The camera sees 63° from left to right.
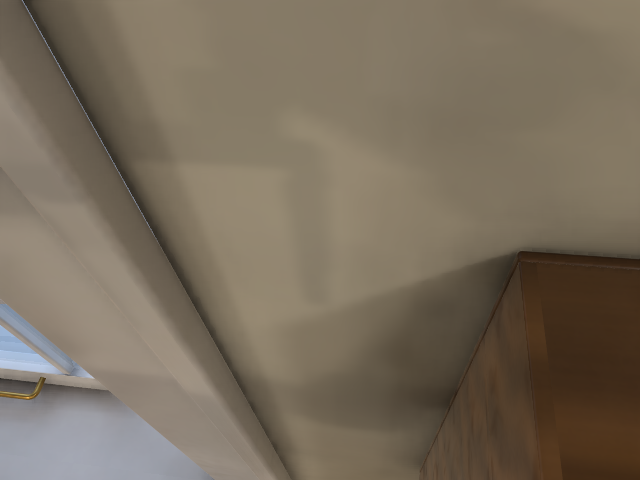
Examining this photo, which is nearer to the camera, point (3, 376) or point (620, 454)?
point (620, 454)

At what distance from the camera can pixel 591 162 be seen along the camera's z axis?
0.593 feet

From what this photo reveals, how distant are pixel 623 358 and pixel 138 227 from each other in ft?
0.68

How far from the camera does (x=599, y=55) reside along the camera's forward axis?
0.15 meters

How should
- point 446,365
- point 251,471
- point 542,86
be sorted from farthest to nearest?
point 251,471
point 446,365
point 542,86

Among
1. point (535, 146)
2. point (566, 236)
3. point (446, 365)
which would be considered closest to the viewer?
point (535, 146)

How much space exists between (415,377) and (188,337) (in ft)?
0.54

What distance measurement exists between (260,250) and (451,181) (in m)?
0.10

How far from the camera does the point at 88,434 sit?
878mm

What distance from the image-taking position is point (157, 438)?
867mm

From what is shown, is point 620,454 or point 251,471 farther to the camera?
point 251,471

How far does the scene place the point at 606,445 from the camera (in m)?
0.18

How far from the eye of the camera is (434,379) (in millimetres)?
368

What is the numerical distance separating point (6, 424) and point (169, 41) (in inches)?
37.92

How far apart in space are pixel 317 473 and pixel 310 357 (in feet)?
1.37

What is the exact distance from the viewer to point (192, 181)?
0.717ft

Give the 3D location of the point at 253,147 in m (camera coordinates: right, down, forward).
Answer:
(-0.025, -0.035, 0.197)

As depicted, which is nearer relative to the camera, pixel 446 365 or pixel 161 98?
pixel 161 98

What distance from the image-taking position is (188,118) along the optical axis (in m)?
0.19

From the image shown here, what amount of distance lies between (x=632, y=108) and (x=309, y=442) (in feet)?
1.63

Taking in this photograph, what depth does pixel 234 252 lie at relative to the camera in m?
0.26

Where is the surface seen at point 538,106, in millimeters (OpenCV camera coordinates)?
(69, -42, 164)

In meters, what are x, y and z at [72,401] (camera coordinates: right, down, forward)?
(-0.434, 0.283, 0.913)
